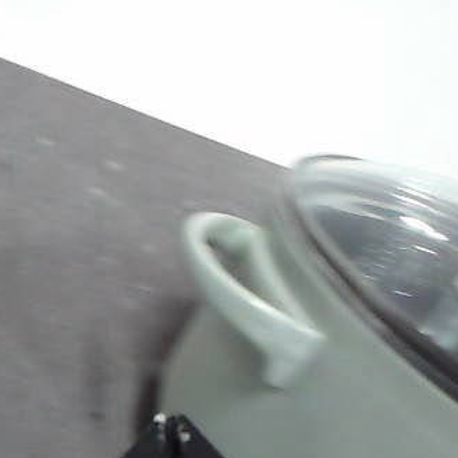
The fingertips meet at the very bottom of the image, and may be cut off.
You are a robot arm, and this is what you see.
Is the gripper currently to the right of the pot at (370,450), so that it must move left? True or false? false
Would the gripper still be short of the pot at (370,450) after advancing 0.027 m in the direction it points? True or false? true
